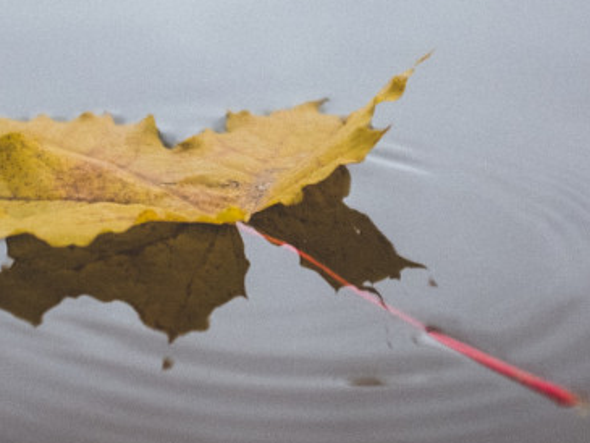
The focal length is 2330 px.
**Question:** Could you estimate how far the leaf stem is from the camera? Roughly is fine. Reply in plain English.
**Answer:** In this image, the depth of the leaf stem is roughly 49 cm.

